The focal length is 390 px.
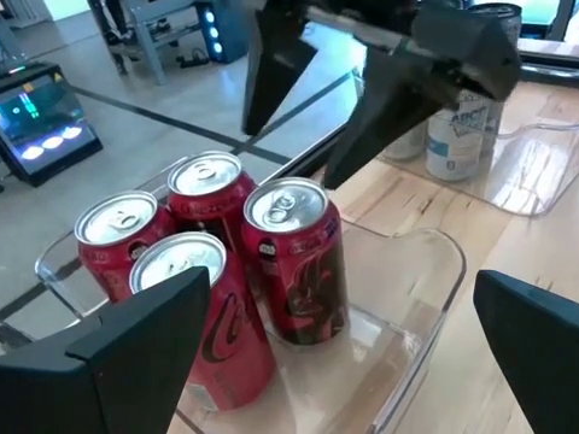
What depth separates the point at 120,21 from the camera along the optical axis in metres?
3.207

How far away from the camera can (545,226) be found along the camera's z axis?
1.199 ft

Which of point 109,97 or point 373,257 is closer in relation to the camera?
point 373,257

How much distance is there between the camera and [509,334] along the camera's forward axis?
3.46 inches

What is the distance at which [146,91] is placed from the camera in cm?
316.1

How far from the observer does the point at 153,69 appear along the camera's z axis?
10.411ft

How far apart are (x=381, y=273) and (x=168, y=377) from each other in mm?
293

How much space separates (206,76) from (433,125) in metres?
3.091

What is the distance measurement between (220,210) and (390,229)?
0.636 feet

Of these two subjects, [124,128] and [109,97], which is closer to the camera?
[124,128]

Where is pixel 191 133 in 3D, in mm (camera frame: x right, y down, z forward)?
(-613, -526, 2485)

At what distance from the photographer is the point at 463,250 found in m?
0.359

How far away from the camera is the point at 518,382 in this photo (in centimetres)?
8.6

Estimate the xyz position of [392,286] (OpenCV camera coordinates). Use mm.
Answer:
(92, 62, 342)

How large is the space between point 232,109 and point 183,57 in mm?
1186

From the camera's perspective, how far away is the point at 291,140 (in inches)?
87.91

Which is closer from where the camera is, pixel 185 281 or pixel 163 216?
pixel 185 281
